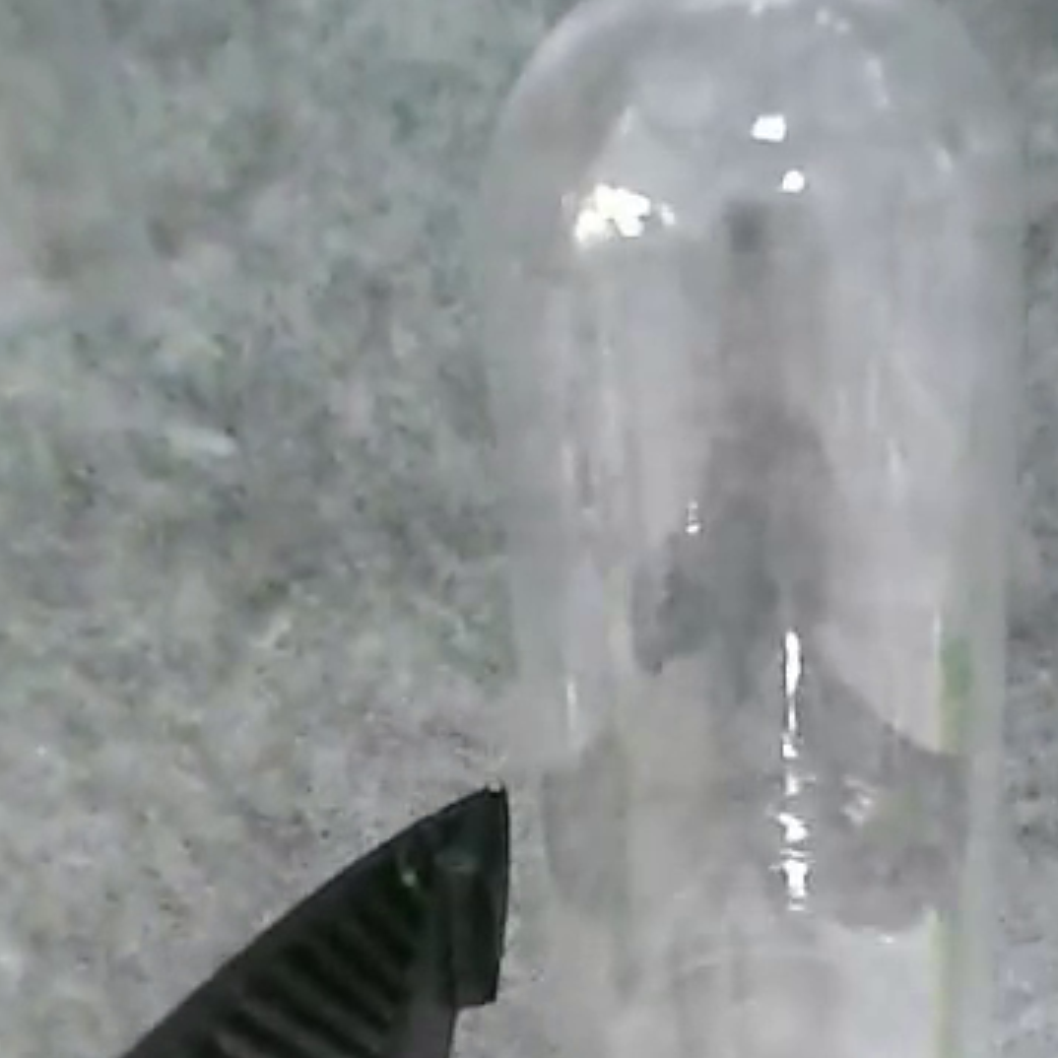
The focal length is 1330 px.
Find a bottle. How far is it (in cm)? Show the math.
Pixel: (758, 595)
Opposite edges: (509, 552), (1006, 552)
Apparent size = 1006 - 509 = 497 px
Actual size ~ 5.1 cm
Depth = focal length * actual size / apparent size = 1330 * 5.1 / 497 = 13.6 cm
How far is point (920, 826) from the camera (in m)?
0.148
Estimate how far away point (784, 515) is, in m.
0.133
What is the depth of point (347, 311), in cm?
12.8
